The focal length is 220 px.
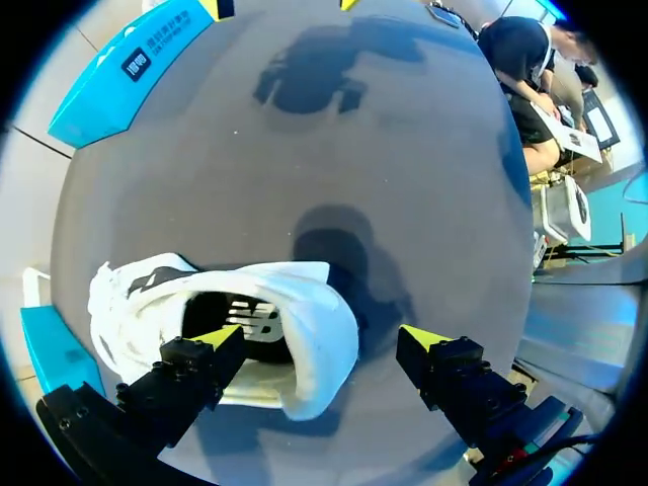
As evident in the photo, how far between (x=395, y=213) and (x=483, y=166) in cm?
14.6

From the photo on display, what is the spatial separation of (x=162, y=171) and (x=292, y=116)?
0.17m

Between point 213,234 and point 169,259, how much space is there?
53 millimetres

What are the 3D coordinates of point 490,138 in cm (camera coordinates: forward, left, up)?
(19.8, -23.2, 15.1)

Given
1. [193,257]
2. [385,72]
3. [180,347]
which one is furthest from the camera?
[385,72]

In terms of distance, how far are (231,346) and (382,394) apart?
0.17 meters

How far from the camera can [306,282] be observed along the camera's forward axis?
11.2 cm

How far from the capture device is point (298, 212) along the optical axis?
18.9cm

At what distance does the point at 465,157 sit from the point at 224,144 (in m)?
0.27

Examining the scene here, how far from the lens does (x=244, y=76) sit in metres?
0.21

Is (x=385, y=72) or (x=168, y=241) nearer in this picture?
(x=168, y=241)

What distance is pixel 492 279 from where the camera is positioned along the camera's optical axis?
0.18 meters

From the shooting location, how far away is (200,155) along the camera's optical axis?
0.20 m

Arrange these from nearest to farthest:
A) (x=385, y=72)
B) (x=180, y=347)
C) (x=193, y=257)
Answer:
(x=180, y=347) → (x=193, y=257) → (x=385, y=72)

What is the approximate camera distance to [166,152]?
0.643ft

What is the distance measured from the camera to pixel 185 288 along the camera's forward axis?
0.10 meters

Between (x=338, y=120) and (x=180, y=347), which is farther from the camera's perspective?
(x=338, y=120)

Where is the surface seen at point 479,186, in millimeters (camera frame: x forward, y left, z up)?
(191, -181, 70)

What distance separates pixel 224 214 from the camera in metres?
0.19

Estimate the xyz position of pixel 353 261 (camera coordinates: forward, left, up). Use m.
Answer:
(0.185, -0.027, -0.012)

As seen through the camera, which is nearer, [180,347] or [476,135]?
[180,347]

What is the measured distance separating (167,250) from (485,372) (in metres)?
0.26

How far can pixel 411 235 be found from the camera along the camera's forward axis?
18.7 centimetres
